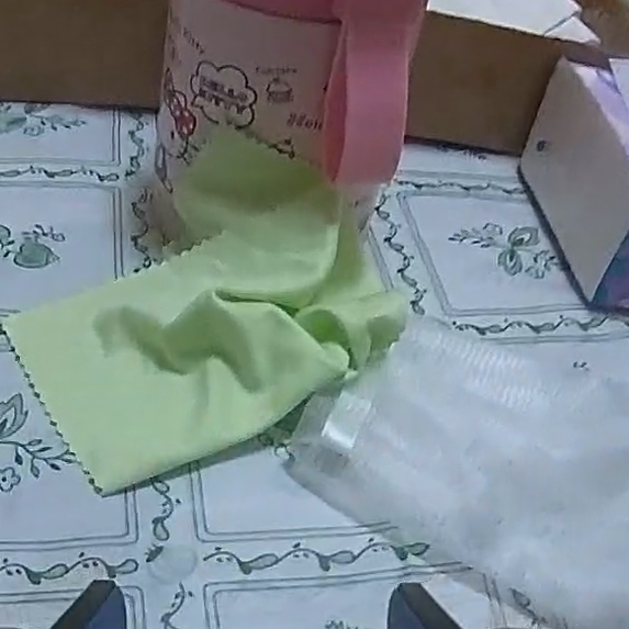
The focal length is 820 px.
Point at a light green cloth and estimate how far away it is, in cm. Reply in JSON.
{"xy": [168, 366], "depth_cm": 25.5}
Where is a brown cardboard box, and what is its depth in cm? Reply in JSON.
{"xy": [34, 34], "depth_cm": 31.4}
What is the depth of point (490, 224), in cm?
33.4
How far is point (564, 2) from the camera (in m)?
0.393
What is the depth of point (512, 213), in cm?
34.1
